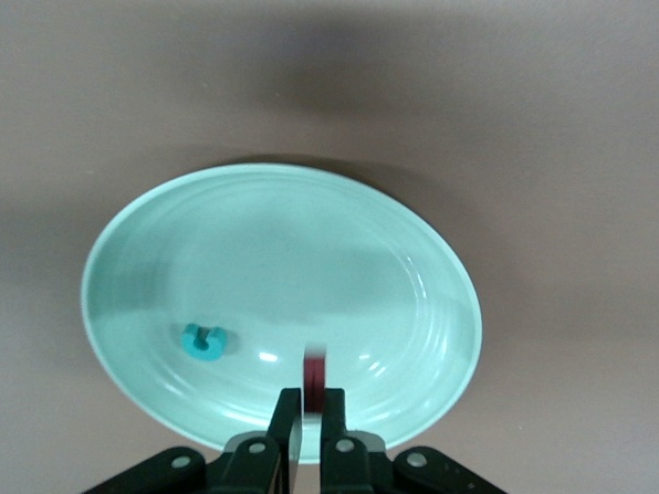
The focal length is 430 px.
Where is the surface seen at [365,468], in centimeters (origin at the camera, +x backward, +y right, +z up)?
(-10.7, 0.9, -5.6)

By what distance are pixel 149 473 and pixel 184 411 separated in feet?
0.53

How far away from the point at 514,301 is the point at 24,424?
0.34 metres

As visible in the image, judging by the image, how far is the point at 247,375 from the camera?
256mm

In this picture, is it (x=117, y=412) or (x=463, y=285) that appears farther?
(x=117, y=412)

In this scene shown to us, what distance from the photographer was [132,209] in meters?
0.18

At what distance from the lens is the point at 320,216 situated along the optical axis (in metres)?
0.20

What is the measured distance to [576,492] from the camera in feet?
1.03

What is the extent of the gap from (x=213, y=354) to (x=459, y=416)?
0.16 meters

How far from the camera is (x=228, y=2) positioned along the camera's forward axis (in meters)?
0.16

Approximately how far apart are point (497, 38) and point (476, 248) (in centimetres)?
9.4

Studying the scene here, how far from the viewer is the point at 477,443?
11.35 inches

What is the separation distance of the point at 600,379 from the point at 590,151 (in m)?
0.15

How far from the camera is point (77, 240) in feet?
0.72

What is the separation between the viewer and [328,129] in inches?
7.22

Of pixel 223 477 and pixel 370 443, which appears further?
pixel 370 443

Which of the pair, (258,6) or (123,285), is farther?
(123,285)

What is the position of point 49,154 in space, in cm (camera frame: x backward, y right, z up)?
(-19.6, -12.7, 4.2)

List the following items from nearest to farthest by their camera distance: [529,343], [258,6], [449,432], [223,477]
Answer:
[223,477]
[258,6]
[529,343]
[449,432]

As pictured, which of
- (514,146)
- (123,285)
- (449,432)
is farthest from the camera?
(449,432)

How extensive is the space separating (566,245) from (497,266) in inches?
1.34

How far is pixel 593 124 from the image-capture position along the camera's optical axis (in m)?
0.18

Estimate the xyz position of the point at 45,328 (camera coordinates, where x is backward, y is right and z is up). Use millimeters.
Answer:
(-253, -167, -48)
